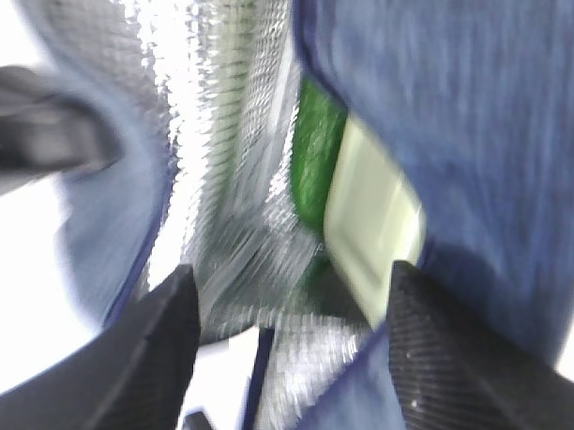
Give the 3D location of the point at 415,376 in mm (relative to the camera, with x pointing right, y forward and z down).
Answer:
(27, 99, 34)

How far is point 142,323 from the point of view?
8.8 centimetres

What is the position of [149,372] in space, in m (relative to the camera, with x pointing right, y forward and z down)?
(-0.025, 0.086, 0.029)

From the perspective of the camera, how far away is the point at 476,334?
3.30 inches

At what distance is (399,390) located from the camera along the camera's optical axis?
11.1 cm

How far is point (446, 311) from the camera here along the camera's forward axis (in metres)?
0.091

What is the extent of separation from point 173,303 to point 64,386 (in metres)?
0.031

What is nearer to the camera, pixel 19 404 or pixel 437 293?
pixel 19 404

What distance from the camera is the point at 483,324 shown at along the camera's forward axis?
0.087 m

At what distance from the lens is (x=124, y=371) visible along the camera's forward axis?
7.4cm

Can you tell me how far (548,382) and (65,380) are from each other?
0.236 ft

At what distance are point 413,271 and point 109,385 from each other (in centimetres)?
7.0

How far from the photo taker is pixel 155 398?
89 millimetres

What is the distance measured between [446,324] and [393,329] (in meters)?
0.026

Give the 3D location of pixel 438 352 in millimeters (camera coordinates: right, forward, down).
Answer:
(28, 85, 25)

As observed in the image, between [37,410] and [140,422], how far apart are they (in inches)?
0.84

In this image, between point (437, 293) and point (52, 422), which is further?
point (437, 293)

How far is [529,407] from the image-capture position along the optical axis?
6.2 cm

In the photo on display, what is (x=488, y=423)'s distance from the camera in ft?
0.213

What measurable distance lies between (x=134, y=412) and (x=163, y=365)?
17 millimetres
